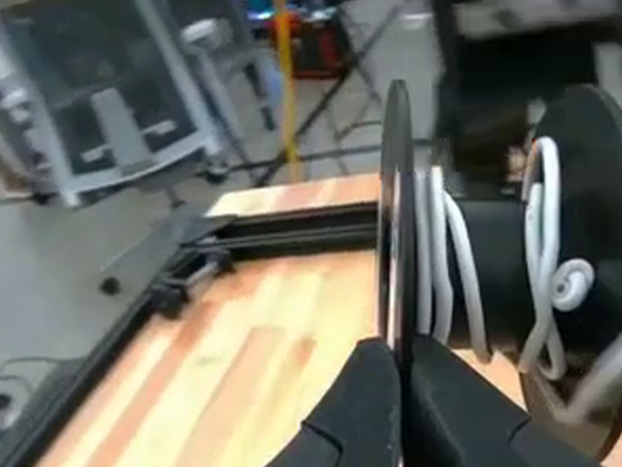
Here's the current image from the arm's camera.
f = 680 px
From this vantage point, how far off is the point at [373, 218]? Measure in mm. 786 mm.
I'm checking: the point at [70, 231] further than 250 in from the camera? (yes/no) No.
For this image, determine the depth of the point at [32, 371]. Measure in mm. 2258 mm.
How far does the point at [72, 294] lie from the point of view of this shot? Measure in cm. 267.2 cm.
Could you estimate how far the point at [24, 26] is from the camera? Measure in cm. 216.0 cm.
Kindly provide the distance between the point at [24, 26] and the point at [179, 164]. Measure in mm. 636 mm.
